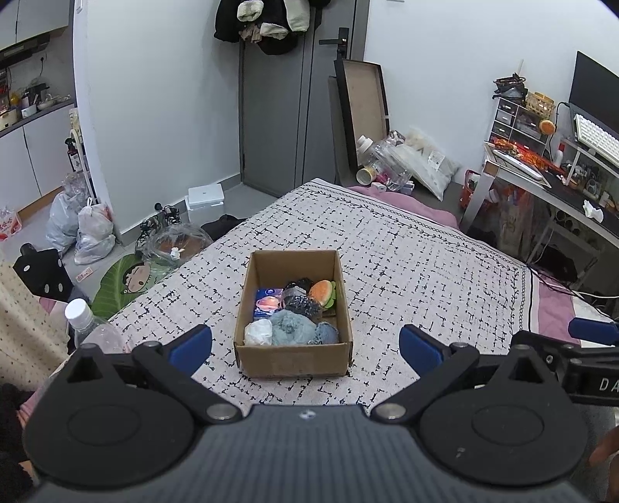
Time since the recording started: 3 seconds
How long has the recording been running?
It has been running for 3 seconds.
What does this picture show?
A black gripper with blue pads is in front of an open cardboard box of assorted items in a cluttered room with a desk and a grey door.
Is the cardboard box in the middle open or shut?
Open at the top
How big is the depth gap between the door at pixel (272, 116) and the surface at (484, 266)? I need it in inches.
34
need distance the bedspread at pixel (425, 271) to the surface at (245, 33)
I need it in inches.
54
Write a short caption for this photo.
A robot gripper faces a box of mixed items on a black-and-white patterned cover.
